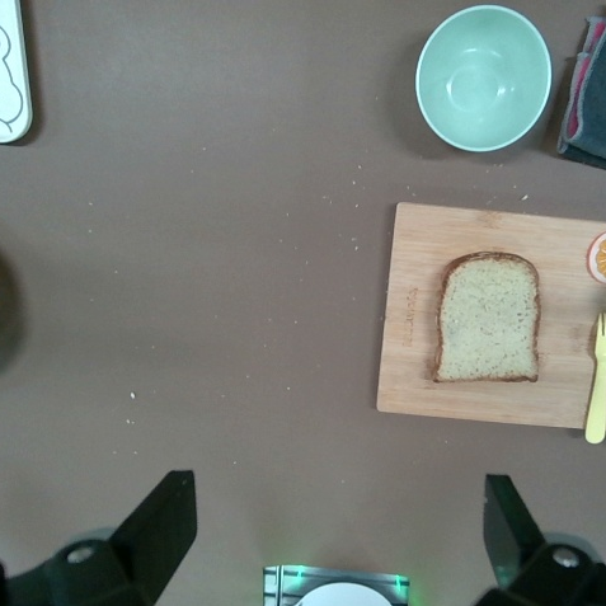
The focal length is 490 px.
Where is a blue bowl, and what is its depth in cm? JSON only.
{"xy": [484, 62], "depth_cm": 46.6}
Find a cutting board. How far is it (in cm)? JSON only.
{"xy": [431, 234], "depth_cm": 51.4}
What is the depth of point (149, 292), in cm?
55.0
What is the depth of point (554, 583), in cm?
9.6
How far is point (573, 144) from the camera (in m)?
0.467
